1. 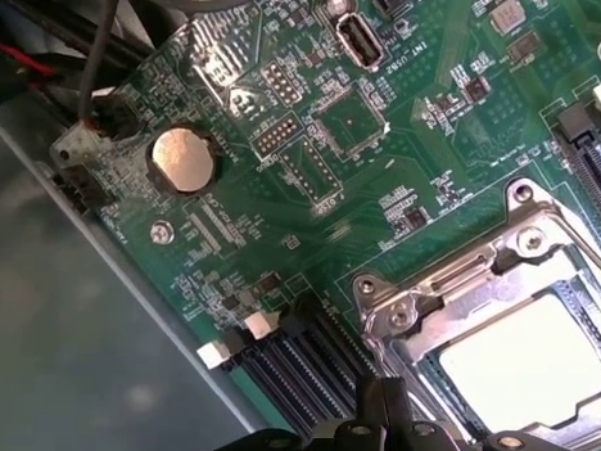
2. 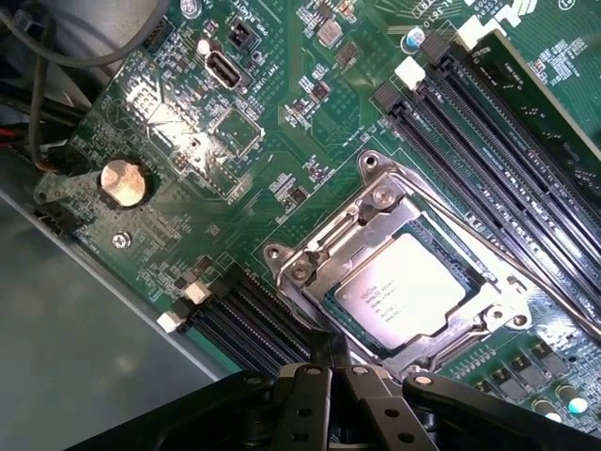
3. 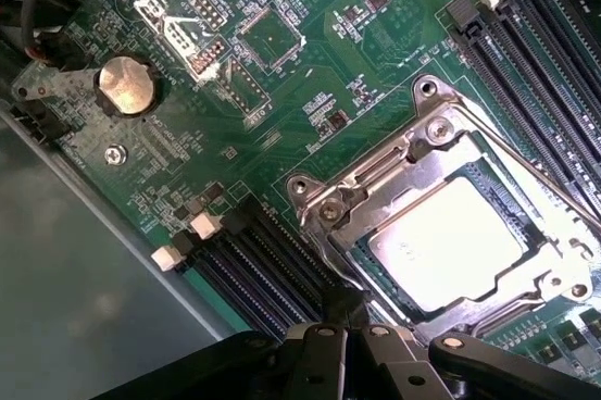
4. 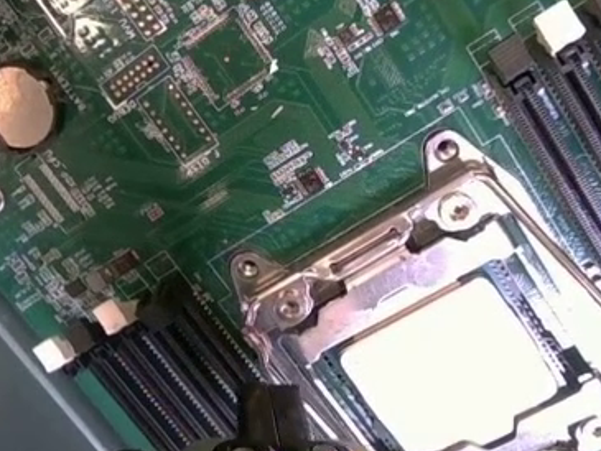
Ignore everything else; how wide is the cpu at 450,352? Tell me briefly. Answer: 4.2 cm or so.
